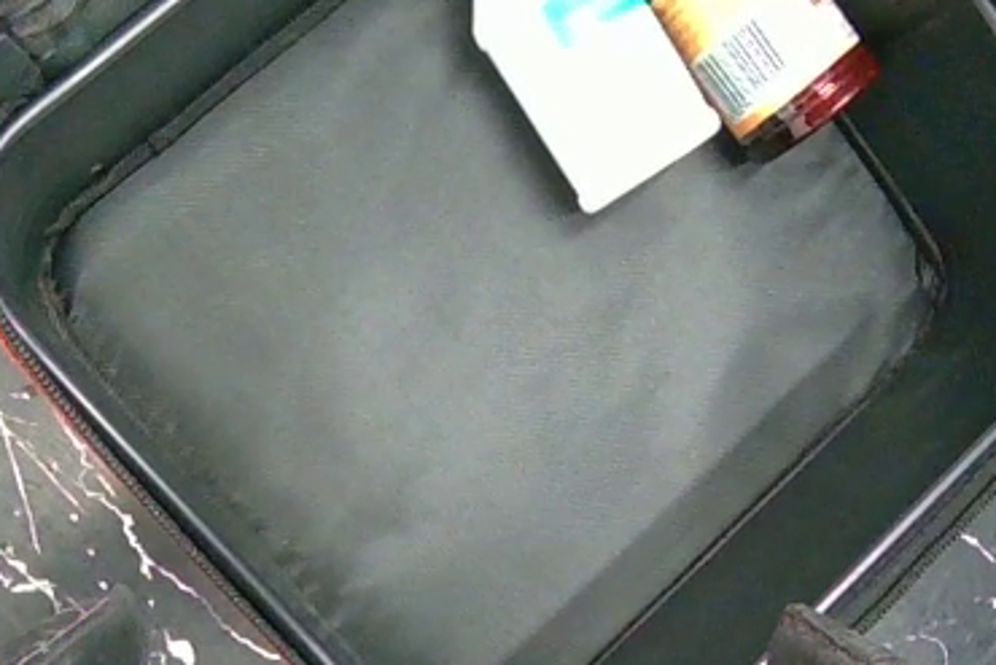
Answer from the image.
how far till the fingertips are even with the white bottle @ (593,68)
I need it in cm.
Approx. 19.2 cm.
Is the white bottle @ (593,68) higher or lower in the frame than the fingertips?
Higher.
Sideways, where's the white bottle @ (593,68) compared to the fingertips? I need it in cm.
Right 3.7 cm.
